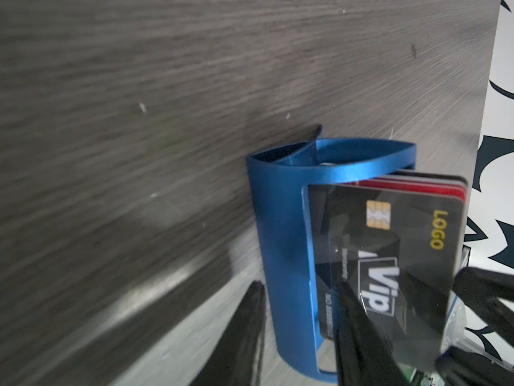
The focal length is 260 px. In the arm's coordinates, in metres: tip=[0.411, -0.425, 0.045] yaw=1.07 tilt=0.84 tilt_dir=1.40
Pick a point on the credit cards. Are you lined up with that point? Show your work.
Credit cards: pixel (389, 234)
Spot straight below the gripper: (279, 291)
Error right in the picture: about 0.023 m
Error up in the picture: about 0.025 m
Picture right, in the arm's axes = (cos(yaw), sin(yaw)) = (cos(1.07), sin(1.07)) = (0.480, 0.877)
Picture up, in the arm's axes = (-sin(yaw), cos(yaw)) = (-0.877, 0.480)
Move = error right * picture right + error up * picture up = 0.023 * (0.480, 0.877) + 0.025 * (-0.877, 0.480) = (-0.011, 0.032) m
Goal = tip + move = (0.411, -0.425) + (-0.011, 0.032) = (0.400, -0.393) m
Length of the move = sqrt((-0.011)^2 + 0.032^2) = 0.034 m
Lined up (within 0.02 m)? 0.034 >= 0.02, so no
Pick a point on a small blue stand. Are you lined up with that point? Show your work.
Small blue stand: pixel (279, 230)
Spot straight below the gripper: (279, 291)
Error right in the picture: about -0.001 m
Error up in the picture: about 0.025 m
Picture right, in the arm's axes = (cos(yaw), sin(yaw)) = (cos(1.07), sin(1.07)) = (0.480, 0.877)
Picture up, in the arm's axes = (-sin(yaw), cos(yaw)) = (-0.877, 0.480)
Move = error right * picture right + error up * picture up = -0.001 * (0.480, 0.877) + 0.025 * (-0.877, 0.480) = (-0.022, 0.011) m
Goal = tip + move = (0.411, -0.425) + (-0.022, 0.011) = (0.389, -0.414) m
Length of the move = sqrt((-0.022)^2 + 0.011^2) = 0.025 m
Lined up (within 0.02 m)? 0.025 >= 0.02, so no
